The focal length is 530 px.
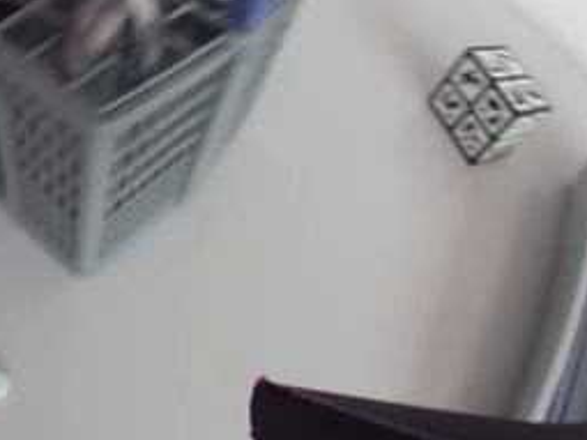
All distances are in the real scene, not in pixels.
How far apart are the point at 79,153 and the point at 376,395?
18.9cm

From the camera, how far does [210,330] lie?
0.785 ft

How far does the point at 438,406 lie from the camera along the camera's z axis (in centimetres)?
27.0

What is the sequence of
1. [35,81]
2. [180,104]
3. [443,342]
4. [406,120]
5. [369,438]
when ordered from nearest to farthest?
1. [369,438]
2. [35,81]
3. [180,104]
4. [443,342]
5. [406,120]

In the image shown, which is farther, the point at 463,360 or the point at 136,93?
the point at 463,360

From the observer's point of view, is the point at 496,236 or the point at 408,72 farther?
the point at 408,72

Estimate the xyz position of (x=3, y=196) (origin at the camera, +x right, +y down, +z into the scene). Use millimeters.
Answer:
(-132, -12, 214)

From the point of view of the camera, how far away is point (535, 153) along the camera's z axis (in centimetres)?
43.1

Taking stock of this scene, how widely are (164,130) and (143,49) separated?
1.48 inches

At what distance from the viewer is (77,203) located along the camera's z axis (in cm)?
17.4

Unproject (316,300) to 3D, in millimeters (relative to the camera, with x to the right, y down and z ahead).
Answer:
(13, 41, 270)

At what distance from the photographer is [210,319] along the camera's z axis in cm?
24.2

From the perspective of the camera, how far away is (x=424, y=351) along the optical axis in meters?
0.283

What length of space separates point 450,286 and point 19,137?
25.3 centimetres

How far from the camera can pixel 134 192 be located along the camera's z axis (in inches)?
7.64

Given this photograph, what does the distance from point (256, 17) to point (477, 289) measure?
0.754 ft

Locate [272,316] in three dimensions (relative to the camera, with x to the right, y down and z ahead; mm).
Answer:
(-9, 47, 256)

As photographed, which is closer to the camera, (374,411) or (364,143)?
(374,411)

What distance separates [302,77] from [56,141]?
22.7 centimetres

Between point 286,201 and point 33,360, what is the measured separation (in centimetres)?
15.8

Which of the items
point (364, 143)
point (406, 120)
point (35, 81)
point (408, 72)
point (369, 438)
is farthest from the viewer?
point (408, 72)

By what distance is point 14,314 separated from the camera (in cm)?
20.5

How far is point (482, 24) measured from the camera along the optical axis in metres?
0.522
